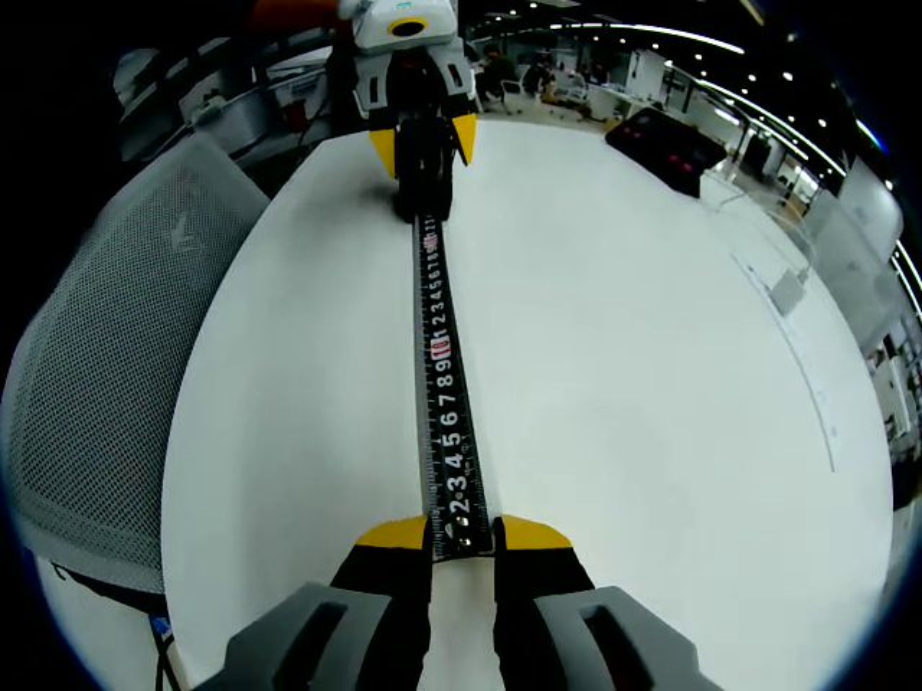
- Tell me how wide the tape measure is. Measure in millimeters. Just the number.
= 24
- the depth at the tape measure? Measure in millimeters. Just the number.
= 116
